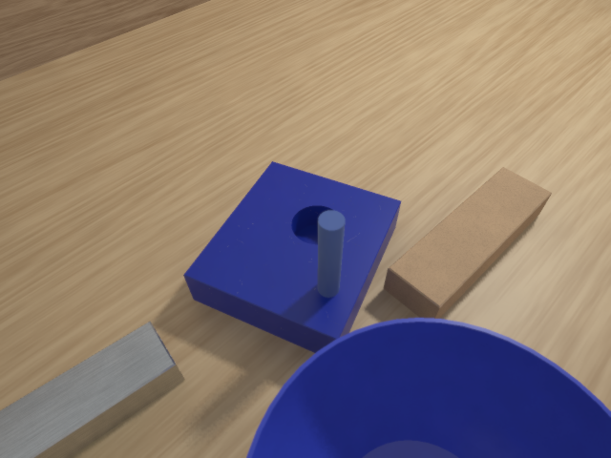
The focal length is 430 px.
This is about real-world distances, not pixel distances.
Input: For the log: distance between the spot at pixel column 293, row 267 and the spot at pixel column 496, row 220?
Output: Approx. 13.9 cm
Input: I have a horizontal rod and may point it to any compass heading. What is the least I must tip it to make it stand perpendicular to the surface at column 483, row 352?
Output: Approx. 11 deg
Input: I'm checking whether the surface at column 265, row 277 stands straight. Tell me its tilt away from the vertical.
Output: Approx. 90 deg
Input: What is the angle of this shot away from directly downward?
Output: Approx. 40 deg
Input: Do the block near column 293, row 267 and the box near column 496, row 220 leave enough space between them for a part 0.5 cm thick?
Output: Yes
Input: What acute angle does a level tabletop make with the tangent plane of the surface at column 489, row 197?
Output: Approx. 0 deg
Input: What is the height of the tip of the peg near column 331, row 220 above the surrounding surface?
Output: Approx. 5.9 cm
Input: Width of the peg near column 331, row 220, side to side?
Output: Approx. 1.3 cm
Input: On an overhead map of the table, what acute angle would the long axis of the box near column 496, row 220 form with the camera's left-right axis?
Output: Approx. 43 deg
